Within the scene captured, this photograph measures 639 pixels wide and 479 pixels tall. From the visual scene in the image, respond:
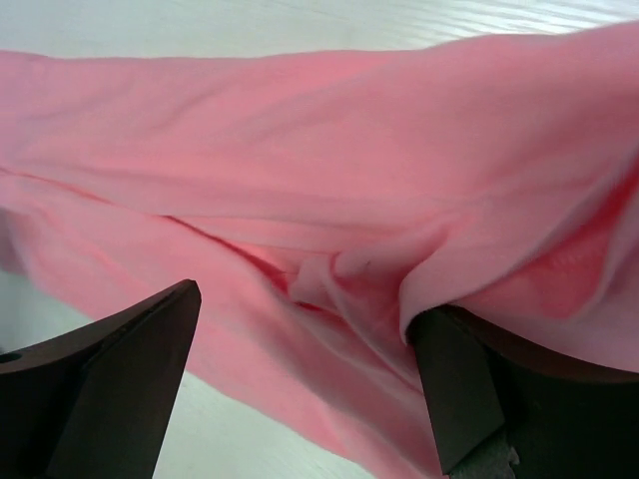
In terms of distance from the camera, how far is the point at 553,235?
4.79 inches

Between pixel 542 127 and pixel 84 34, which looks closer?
pixel 542 127

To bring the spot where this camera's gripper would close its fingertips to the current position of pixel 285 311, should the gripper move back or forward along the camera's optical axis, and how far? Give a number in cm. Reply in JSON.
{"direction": "forward", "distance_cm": 4.9}

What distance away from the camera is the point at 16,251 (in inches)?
14.58

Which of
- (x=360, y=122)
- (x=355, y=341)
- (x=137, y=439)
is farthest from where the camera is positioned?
(x=355, y=341)

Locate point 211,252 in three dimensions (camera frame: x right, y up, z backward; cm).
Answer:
(-6.1, -0.4, -22.0)

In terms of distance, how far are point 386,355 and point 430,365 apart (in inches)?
1.84

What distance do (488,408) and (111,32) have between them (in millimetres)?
277

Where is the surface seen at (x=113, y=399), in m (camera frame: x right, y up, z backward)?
(-0.047, -0.035, -0.088)

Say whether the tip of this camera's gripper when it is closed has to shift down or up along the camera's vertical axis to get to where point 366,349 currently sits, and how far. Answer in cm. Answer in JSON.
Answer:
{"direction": "down", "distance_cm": 3.1}

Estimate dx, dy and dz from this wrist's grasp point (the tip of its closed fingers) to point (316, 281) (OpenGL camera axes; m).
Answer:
(0.005, 0.000, -0.032)

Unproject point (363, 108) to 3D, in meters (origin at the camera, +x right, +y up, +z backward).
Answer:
(0.017, 0.054, -0.153)

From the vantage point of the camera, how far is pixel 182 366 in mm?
132

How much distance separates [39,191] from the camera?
30.3 cm

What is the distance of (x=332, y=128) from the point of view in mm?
163

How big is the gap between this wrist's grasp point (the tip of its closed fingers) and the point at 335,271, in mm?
28

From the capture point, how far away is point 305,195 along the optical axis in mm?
178

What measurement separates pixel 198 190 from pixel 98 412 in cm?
14.8

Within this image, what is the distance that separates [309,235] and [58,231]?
238 millimetres

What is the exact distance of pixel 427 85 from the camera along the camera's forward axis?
138mm

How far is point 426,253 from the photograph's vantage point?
15.1cm

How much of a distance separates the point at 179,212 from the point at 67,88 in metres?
0.137

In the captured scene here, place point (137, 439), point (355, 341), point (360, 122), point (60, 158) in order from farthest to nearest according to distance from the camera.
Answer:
point (60, 158) > point (355, 341) > point (360, 122) > point (137, 439)

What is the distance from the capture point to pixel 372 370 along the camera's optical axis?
0.576 feet

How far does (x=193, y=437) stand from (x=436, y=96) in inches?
11.37

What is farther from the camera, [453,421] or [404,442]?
[404,442]

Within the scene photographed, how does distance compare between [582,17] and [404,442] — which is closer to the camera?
[582,17]
